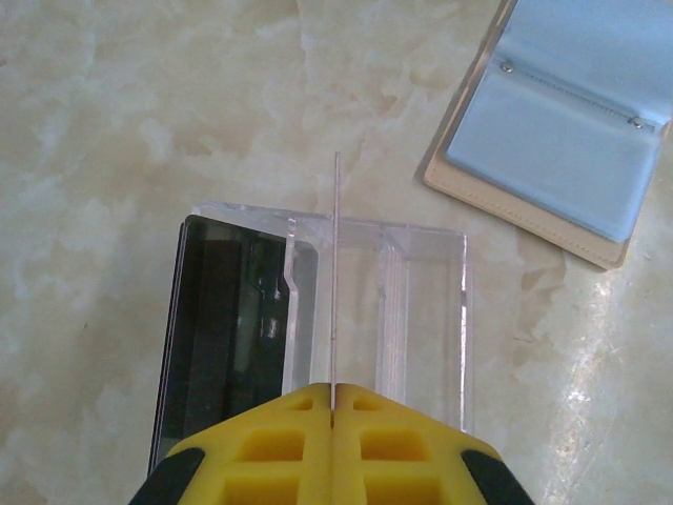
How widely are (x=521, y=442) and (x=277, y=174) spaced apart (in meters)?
0.172

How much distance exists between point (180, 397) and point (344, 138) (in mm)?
148

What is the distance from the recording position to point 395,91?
22.1cm

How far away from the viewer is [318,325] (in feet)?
0.641

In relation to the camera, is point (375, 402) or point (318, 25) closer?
point (375, 402)

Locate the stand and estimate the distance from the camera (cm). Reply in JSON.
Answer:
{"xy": [421, 305], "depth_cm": 19.7}

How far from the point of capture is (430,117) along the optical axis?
8.59 inches

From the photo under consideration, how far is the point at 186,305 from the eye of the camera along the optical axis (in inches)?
5.19

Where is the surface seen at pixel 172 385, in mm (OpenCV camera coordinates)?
(-48, 40, 127)

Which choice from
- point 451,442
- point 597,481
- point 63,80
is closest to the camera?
point 451,442

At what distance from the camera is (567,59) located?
0.216 meters

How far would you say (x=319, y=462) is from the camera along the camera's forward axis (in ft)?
0.198

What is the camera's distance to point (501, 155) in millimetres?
205

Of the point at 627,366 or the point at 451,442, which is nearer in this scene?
the point at 451,442

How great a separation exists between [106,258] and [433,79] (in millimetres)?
194

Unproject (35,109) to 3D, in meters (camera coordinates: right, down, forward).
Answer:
(-0.158, -0.078, 0.219)

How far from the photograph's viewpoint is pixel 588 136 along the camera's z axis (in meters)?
0.207

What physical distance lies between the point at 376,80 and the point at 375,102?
0.044 ft

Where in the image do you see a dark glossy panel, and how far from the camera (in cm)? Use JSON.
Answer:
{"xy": [210, 325], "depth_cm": 13.5}
